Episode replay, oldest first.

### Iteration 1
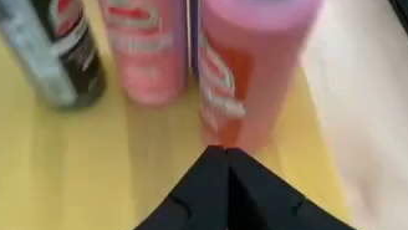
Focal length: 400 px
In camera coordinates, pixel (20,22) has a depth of 20cm.
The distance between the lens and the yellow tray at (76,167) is 27cm.

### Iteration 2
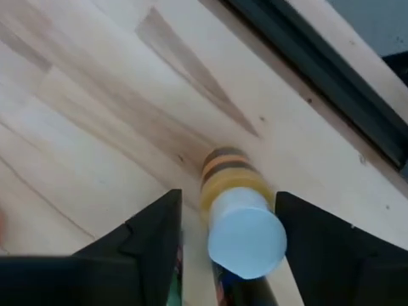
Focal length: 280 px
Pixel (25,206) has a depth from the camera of 19cm.

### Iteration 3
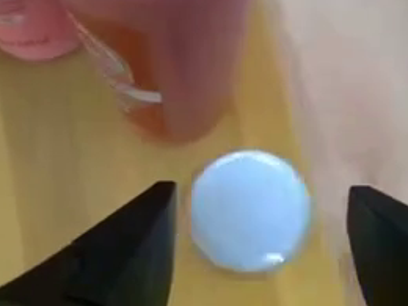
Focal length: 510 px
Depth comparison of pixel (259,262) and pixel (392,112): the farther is pixel (392,112).
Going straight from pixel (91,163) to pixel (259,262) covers 12cm.
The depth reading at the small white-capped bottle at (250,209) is 12cm.
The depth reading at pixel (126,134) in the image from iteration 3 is 22cm.
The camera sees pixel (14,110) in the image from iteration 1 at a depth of 29cm.
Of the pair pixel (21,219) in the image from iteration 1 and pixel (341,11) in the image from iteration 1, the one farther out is pixel (341,11) in the image from iteration 1.
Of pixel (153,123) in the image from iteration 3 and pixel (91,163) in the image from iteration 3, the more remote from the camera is pixel (91,163) in the image from iteration 3.
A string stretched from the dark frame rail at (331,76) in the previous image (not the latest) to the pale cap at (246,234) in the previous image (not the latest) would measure 13cm.
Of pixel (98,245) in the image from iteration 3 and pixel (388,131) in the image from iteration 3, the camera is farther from pixel (388,131) in the image from iteration 3.
